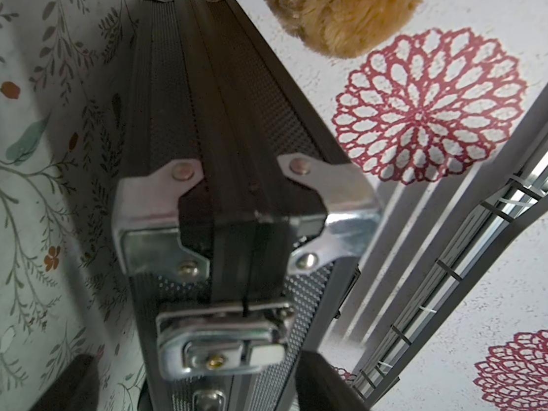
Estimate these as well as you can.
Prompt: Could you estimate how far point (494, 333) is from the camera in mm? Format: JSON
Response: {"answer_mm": 725}

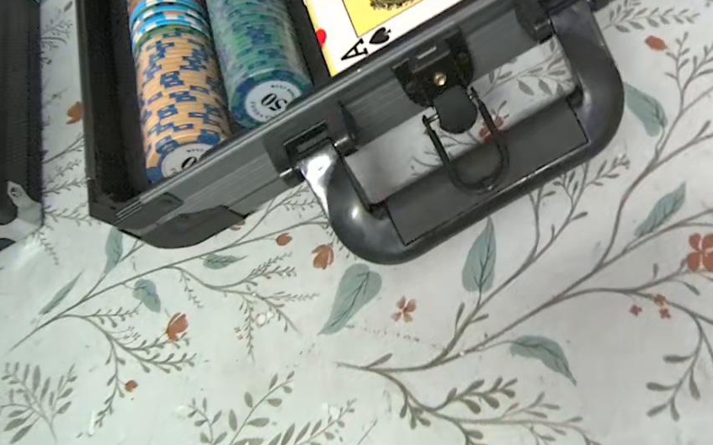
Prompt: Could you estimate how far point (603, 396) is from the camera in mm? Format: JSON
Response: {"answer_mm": 200}

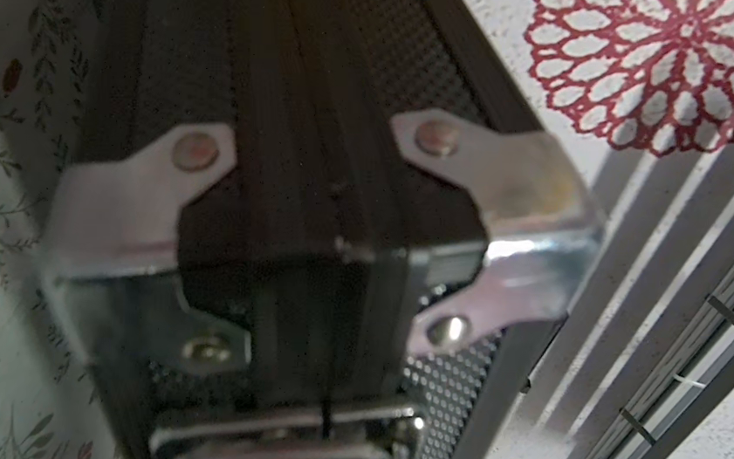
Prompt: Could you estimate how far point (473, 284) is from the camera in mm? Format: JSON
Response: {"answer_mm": 70}

